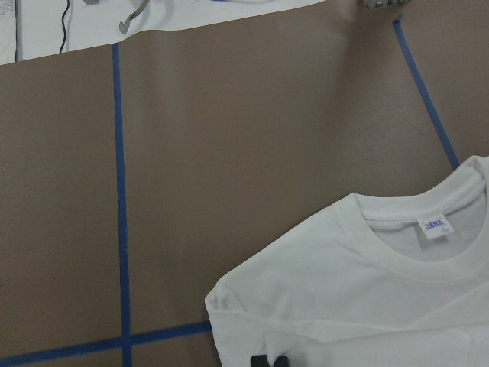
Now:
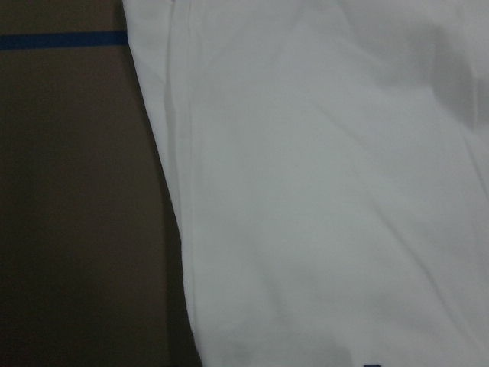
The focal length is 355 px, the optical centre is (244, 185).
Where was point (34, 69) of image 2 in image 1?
[161, 352]
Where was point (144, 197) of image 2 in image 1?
out of view
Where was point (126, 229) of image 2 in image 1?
out of view
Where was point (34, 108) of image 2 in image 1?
out of view
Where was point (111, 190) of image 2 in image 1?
out of view
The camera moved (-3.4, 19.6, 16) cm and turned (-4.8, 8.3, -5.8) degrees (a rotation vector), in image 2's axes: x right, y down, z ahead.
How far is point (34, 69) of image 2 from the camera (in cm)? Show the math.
Match in image 1: (161, 352)
Lens distortion: small
With the camera's turn undone = (161, 352) rotated by (4.8, -8.3, 5.8) degrees = (93, 312)
Disparity in y = 312 - 69 = 243 px
Pixels from centre = 312 - 185 = 127 px
Depth = (focal length * move down - pixels from centre * move ahead) / disparity = (355 * 19.6 - 127 * 16) / 243 = (6958 - 2032) / 243 = 4926 / 243 = 20.3 cm
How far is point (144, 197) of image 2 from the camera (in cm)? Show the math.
Match in image 1: out of view, so can't triangulate
Estimated depth ≈ 18.6 cm
